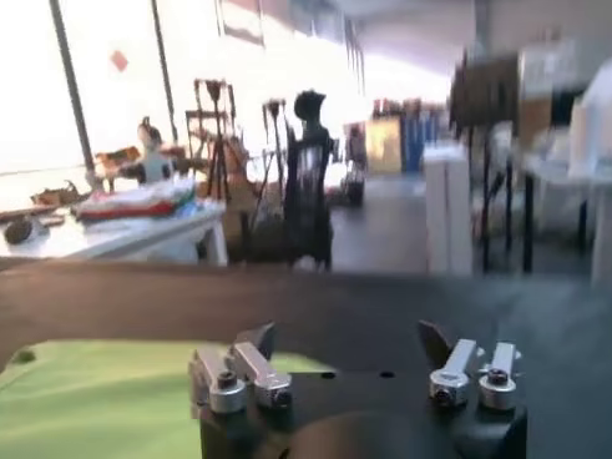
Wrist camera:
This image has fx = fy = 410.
Camera distance of the surface at (582, 20)? Tell me briefly.

That's 6.46 metres.

Can you tell how far the surface at (380, 287) is from the camera? Tell me briefly.

I'd say 0.49 metres.

How far does the camera sit from the surface at (256, 102)? Tell me briefly.

Its depth is about 6.72 metres.

Along the camera's depth axis, how much farther is the surface at (607, 48) than the surface at (47, 20)? Tell me briefly.

The gap is 2.49 metres.

What is the depth value of the surface at (419, 45)? Tell me briefly.

7.30 metres, roughly.

Let me check the distance from the surface at (47, 20) to the surface at (419, 45). Tell me briefly.

Around 5.72 metres, point to point.

Give the depth of the surface at (196, 36) relative to the camera. Tell me briefly.

Roughly 5.57 metres from the viewpoint.

